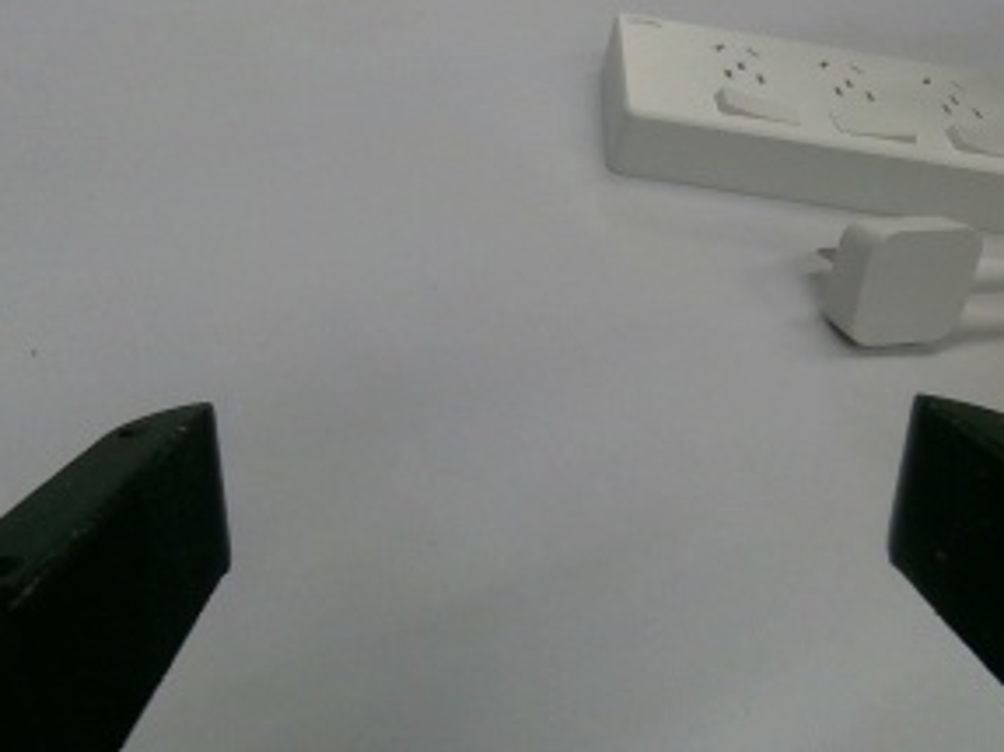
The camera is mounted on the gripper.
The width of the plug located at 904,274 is 4.1 centimeters.
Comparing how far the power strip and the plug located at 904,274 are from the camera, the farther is the power strip.
